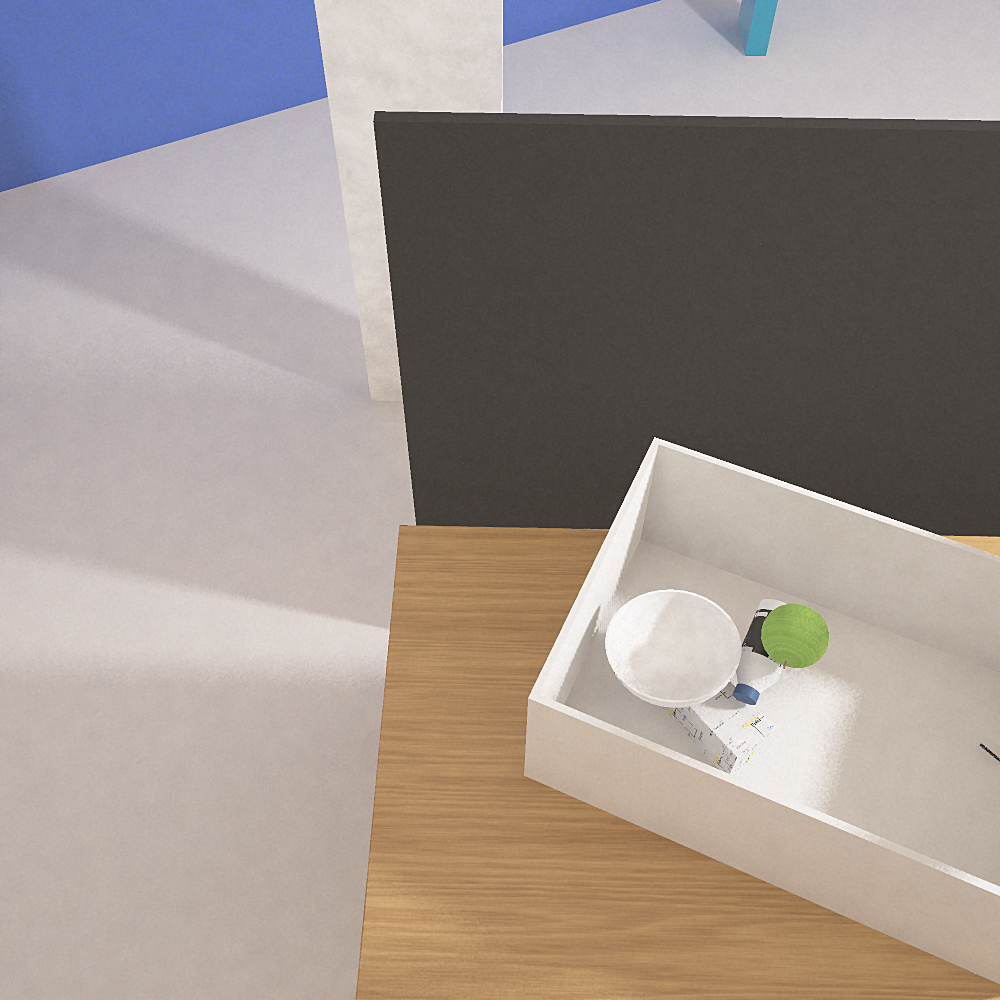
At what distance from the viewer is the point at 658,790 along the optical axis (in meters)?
1.207

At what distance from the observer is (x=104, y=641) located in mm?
2297

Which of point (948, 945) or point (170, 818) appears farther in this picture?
point (170, 818)

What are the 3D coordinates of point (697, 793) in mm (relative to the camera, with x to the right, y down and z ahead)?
(213, 317, 1169)

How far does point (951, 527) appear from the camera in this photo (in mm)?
1933

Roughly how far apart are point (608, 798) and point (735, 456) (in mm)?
702

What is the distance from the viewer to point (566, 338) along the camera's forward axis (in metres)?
1.568

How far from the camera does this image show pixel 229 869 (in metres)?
2.017

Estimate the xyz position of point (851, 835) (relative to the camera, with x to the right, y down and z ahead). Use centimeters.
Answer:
(35.3, 33.7, 108.7)

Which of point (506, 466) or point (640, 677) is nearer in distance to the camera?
point (640, 677)

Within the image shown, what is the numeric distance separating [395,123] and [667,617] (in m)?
0.689

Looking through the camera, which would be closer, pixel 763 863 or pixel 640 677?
pixel 763 863

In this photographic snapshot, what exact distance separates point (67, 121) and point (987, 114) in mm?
2786

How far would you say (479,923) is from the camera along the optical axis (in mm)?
1244

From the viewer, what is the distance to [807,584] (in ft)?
4.804

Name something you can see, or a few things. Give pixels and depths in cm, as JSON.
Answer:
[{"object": "bowl", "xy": [673, 648], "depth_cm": 136.7}]

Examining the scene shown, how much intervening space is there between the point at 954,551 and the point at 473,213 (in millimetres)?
725

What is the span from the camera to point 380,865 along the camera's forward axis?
1283 mm
